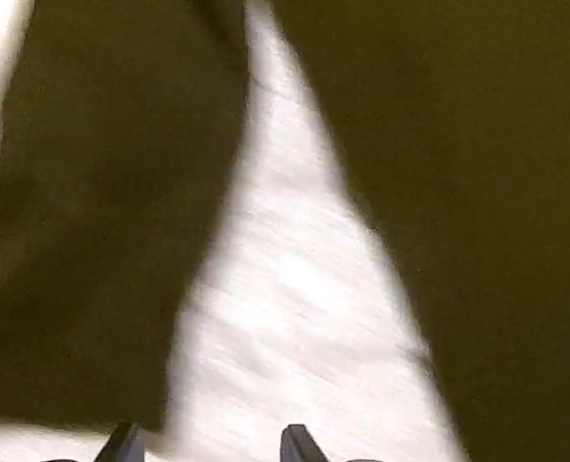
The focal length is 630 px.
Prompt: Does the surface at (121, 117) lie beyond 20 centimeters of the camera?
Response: Yes.

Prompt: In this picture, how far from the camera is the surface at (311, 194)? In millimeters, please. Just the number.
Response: 298

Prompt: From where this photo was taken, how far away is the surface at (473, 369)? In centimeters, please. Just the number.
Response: 27.7

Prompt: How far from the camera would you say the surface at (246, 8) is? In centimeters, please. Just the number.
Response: 32.6

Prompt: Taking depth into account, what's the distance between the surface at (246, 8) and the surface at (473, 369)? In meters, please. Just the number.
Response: 0.218

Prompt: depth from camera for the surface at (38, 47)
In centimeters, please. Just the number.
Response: 29.5

